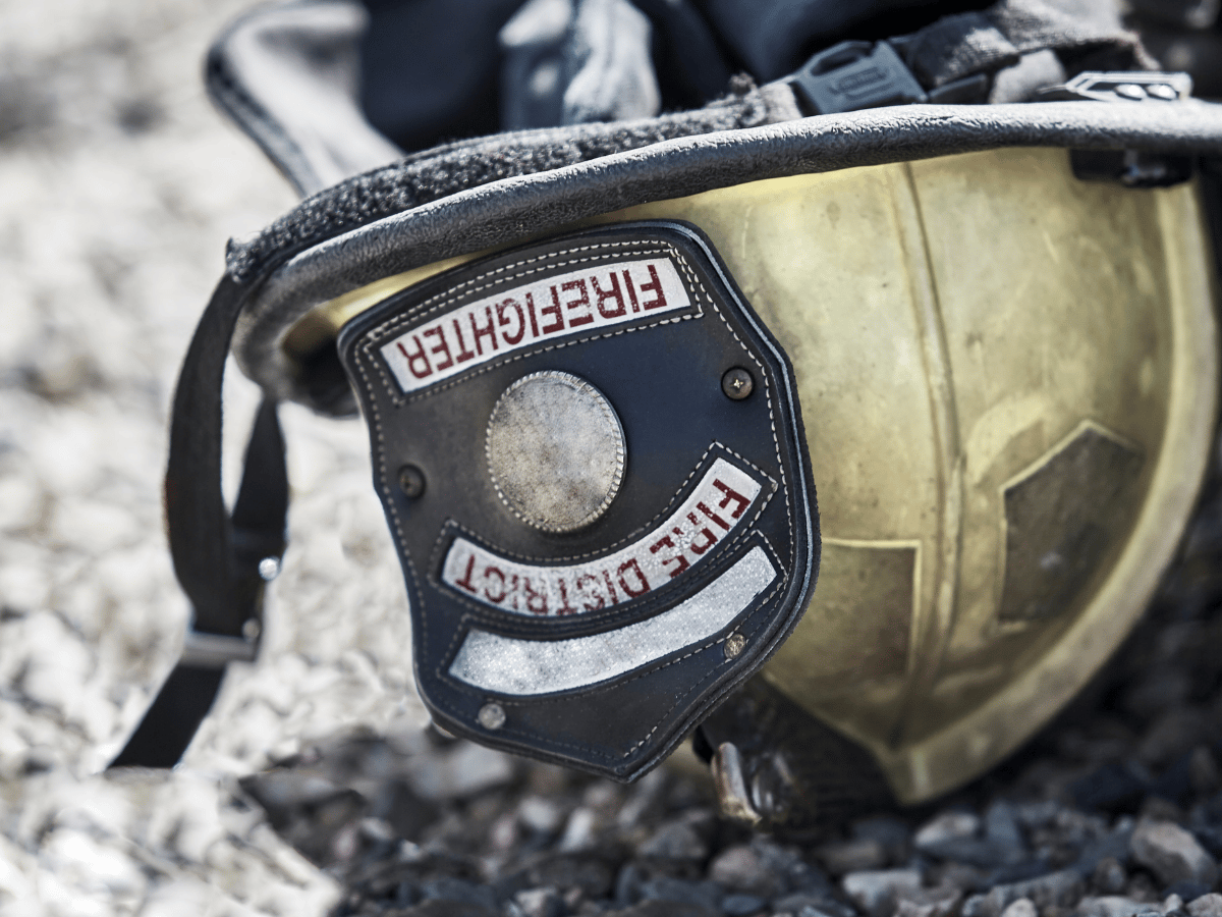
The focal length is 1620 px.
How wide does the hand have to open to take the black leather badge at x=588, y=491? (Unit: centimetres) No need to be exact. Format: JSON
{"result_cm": 11}
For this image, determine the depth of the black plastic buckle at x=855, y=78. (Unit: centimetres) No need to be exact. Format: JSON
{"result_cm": 46}
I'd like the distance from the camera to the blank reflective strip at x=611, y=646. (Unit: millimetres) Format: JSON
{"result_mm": 439}
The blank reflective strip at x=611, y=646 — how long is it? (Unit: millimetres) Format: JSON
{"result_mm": 90}
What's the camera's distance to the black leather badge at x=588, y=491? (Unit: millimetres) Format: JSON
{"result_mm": 438}
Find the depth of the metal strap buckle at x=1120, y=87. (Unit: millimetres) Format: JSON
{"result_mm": 464}
